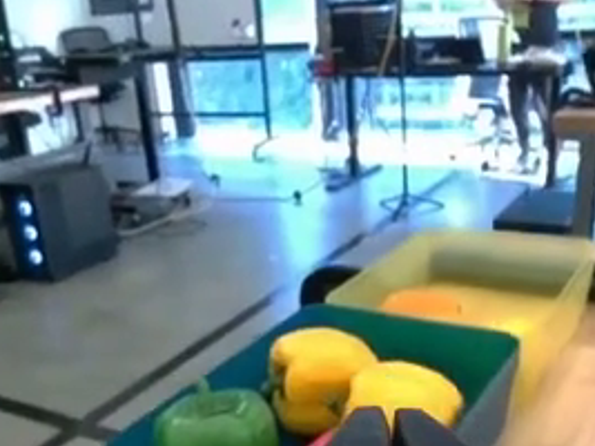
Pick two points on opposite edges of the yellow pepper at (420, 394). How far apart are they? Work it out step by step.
Physical size: about 7.1 cm
Opposite edges: (350, 394), (460, 394)
Apparent size = 460 - 350 = 110 px
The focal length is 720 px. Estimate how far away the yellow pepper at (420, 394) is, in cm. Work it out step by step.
Depth = focal length * physical size / apparent size = 720 * 7.1 / 110 = 46.5 cm
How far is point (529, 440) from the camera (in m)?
0.525
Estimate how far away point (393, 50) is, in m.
4.196
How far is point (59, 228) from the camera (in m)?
3.463
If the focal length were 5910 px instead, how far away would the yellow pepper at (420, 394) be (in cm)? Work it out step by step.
Depth = focal length * physical size / apparent size = 5910 * 7.1 / 110 = 381.5 cm
